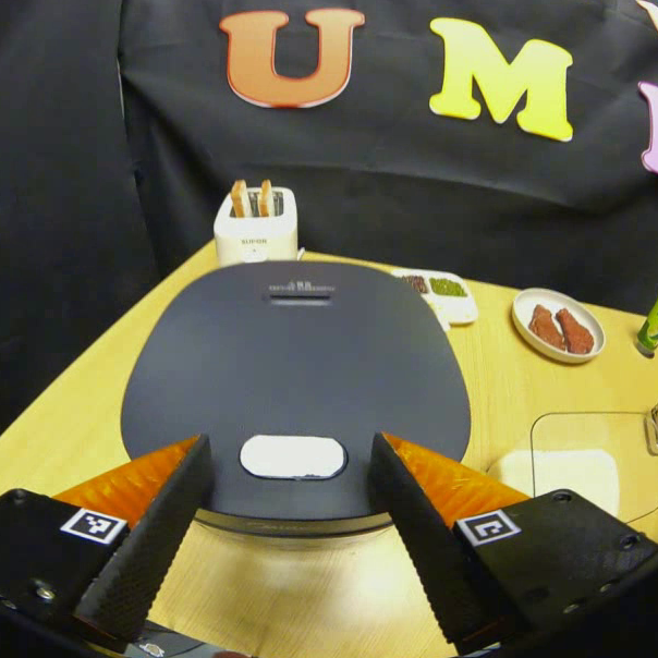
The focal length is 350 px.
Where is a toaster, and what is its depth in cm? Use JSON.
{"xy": [256, 223], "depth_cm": 45.7}
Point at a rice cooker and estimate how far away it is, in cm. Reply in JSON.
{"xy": [297, 368], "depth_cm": 19.6}
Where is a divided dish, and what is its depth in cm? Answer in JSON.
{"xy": [446, 290], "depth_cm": 57.6}
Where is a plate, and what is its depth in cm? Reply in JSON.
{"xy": [558, 325], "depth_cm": 49.2}
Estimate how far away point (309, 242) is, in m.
0.783
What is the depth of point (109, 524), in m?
0.061
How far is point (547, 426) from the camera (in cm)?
29.7
